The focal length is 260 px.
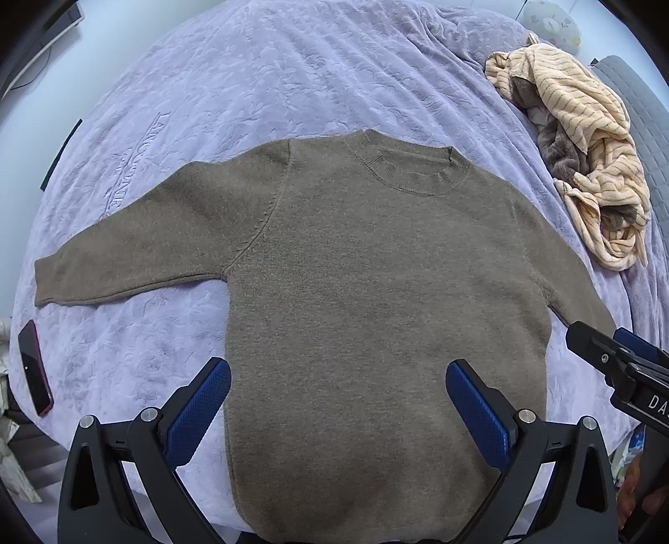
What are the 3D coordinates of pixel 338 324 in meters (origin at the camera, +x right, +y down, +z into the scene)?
(0.003, 0.039, 0.258)

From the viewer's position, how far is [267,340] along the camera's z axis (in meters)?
0.244

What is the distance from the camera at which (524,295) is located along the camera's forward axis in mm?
281

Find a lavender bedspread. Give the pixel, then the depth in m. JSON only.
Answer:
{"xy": [293, 84], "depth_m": 0.334}

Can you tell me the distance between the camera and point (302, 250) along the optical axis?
0.894ft

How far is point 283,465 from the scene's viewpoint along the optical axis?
0.209 m

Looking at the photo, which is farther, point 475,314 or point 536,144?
point 536,144

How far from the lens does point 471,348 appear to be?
10.31 inches

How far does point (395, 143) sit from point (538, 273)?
28.5 centimetres

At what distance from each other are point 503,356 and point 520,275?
11.7 centimetres

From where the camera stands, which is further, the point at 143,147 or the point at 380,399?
the point at 143,147

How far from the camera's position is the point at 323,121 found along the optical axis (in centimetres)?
32.2

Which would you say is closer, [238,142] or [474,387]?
[474,387]

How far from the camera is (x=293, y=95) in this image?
0.328m

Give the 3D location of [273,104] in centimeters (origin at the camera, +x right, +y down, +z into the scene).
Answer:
(-9.6, -28.0, 32.0)

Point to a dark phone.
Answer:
(36, 373)

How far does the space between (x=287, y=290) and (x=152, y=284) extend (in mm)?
166

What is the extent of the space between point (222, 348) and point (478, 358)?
28.4 centimetres

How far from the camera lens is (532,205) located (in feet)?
1.047
